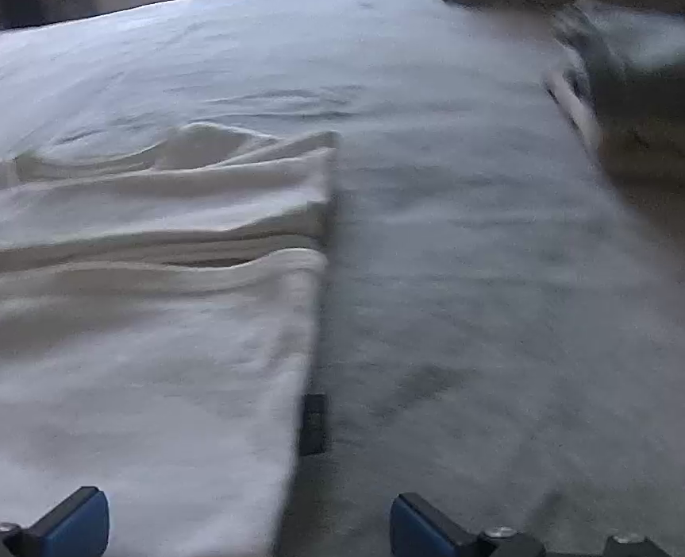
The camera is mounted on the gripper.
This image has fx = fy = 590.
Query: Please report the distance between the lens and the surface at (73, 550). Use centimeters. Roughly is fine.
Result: 10 centimeters
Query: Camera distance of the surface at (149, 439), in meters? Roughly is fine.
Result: 0.18 meters
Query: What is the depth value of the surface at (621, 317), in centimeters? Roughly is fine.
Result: 22 centimeters
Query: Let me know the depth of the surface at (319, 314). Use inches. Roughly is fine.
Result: 9 inches
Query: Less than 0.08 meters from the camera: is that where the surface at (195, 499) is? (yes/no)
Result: no
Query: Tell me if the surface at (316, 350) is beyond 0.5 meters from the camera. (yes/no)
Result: no
